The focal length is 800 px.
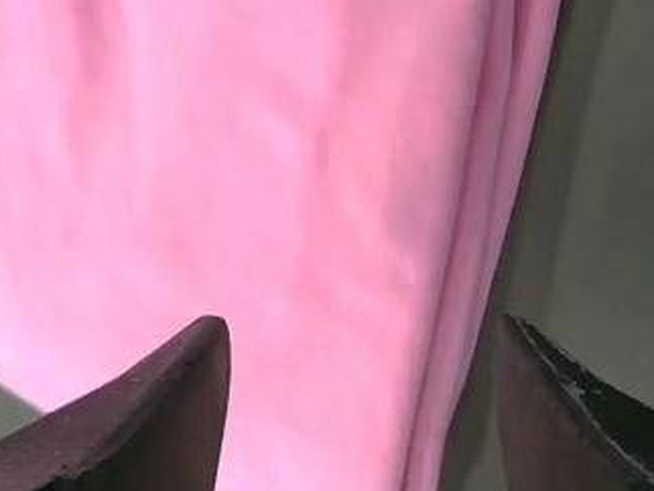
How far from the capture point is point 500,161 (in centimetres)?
18.0

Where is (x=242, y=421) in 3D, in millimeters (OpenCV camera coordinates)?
(-24, 50, 232)

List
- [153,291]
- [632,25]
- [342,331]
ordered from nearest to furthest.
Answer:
[632,25] → [342,331] → [153,291]

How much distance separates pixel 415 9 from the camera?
0.570ft

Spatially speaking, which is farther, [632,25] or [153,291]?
[153,291]

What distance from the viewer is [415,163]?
18.4cm

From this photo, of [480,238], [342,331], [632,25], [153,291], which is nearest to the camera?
[632,25]

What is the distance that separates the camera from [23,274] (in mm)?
262

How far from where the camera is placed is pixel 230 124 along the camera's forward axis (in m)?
0.201

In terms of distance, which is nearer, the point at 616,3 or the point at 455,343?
the point at 616,3

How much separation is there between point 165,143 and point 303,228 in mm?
44

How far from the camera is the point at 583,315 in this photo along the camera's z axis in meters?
0.184

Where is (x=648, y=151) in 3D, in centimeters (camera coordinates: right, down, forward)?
(7.0, -2.0, 16.7)

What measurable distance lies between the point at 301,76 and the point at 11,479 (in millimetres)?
131

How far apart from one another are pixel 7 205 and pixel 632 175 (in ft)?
0.623

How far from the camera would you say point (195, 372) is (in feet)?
0.395

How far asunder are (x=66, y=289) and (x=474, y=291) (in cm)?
13.3

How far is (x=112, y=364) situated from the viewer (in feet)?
0.824

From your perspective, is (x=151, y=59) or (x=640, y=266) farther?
(x=151, y=59)

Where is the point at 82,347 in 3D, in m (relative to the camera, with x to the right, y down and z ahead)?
(-0.077, 0.032, 0.257)

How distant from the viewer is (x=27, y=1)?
23.7 cm
